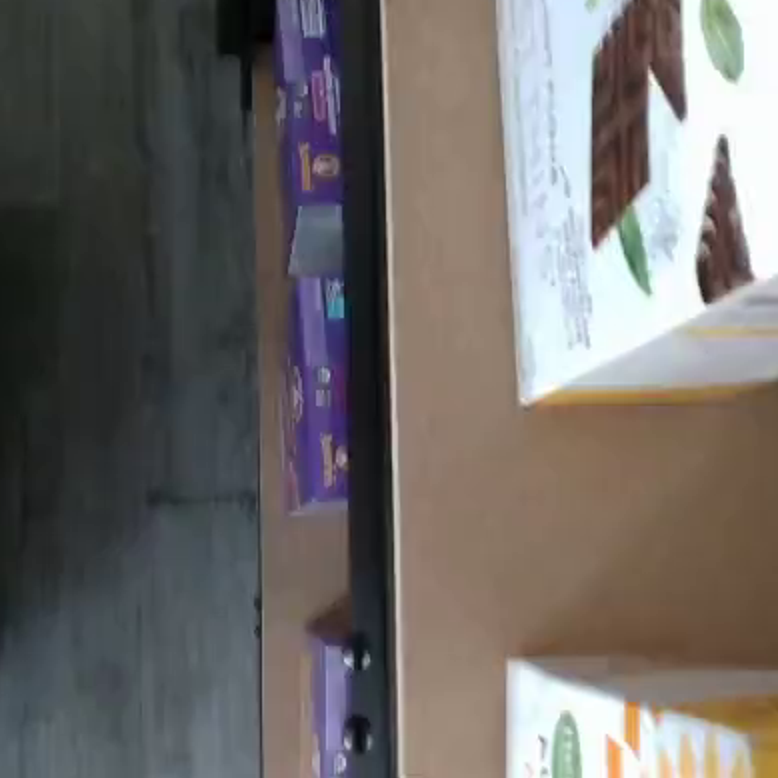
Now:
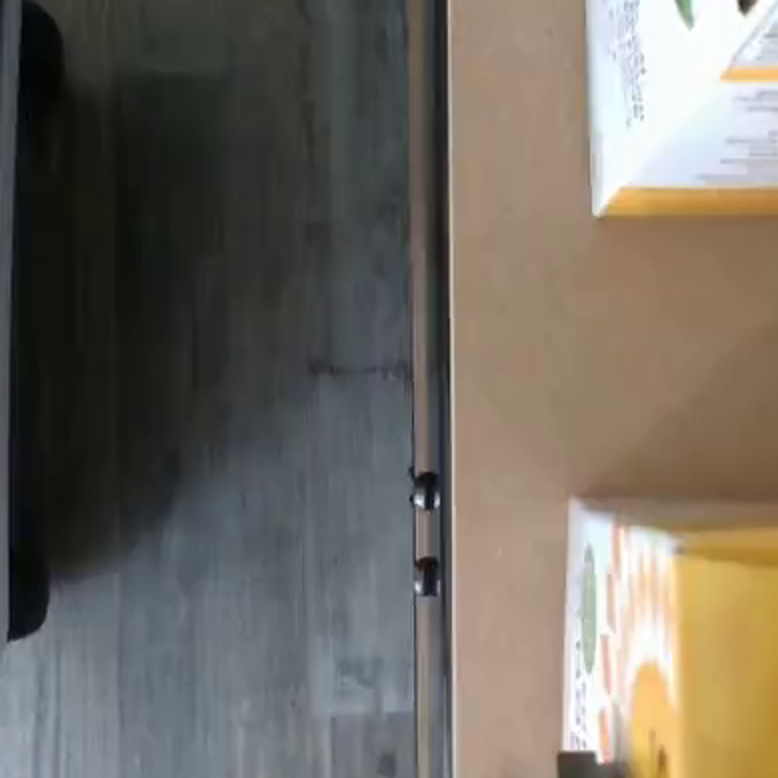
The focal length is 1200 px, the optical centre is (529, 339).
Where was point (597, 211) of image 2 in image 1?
[525, 399]
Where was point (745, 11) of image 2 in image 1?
[707, 301]
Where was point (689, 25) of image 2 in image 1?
[646, 293]
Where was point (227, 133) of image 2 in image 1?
[63, 263]
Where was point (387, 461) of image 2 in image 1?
[229, 590]
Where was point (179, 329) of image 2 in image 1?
[9, 463]
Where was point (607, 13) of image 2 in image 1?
[542, 246]
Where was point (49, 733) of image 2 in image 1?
out of view
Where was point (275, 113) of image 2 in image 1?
[113, 243]
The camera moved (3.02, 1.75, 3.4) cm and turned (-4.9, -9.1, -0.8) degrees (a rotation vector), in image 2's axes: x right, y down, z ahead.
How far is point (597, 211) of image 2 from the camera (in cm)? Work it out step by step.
Match in image 1: (525, 399)
Lens distortion: small
Without the rotation = (525, 399) rotated by (4.9, 9.1, 0.8) degrees = (717, 297)
Disparity in x = 717 - 597 = 120 px
Pixels from centre = 717 - 529 = 188 px
Depth = (focal length * move right - pixels from centre * move ahead) / disparity = (1200 * 3.02 - 188 * 3.4) / 120 = (3624 - 639.2) / 120 = 2984.8 / 120 = 24.9 cm
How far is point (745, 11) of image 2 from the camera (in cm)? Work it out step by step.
Match in image 1: (707, 301)
Lens distortion: small
Without the rotation = (707, 301) rotated by (4.9, 9.1, 0.8) degrees = (911, 198)
Disparity in y = 198 - 11 = 187 px
Pixels from centre = 198 - 339 = -141 px
Depth = (focal length * move down - pixels from centre * move ahead) / disparity = (1200 * 1.75 - (-141) * 3.4) / 187 = (2100 - (-479.4)) / 187 = 2579.4 / 187 = 13.8 cm
